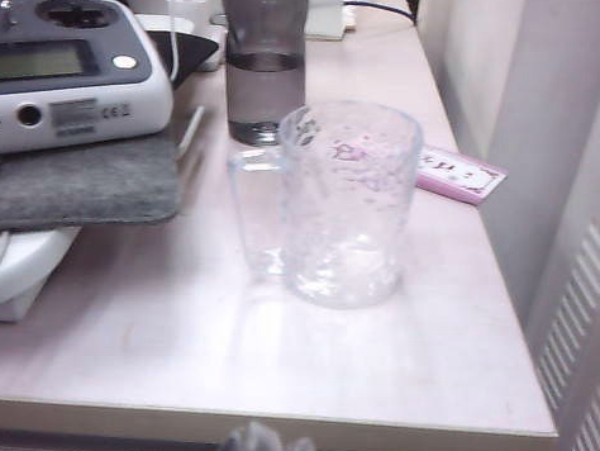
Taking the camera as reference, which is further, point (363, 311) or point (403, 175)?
point (363, 311)

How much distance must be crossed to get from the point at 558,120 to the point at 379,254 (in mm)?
278

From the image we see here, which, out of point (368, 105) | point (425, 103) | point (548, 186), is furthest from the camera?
point (425, 103)

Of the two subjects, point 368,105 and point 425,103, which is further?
point 425,103

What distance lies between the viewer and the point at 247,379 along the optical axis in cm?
29.0

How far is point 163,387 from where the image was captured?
286 millimetres

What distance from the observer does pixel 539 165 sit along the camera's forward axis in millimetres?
520

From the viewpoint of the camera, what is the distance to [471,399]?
283 millimetres

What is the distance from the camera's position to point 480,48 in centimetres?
58.2

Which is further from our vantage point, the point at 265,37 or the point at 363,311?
the point at 265,37

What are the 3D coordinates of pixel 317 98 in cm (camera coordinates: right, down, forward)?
(1.8, -13.3, 59.8)

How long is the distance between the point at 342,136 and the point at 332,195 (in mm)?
54

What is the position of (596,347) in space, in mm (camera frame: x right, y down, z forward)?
(230, 95, 450)

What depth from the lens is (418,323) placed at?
325 mm

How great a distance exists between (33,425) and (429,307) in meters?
0.221

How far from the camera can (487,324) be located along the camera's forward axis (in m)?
0.324

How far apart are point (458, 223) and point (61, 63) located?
0.918 feet

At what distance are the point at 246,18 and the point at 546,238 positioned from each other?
347mm

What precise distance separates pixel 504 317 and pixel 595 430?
0.192m

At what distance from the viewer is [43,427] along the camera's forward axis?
29.0cm

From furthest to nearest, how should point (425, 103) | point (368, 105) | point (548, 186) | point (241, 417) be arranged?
point (425, 103)
point (548, 186)
point (368, 105)
point (241, 417)

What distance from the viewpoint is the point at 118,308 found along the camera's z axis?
1.085 ft

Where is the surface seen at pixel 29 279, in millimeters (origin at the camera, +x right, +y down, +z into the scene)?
(-131, 26, 279)
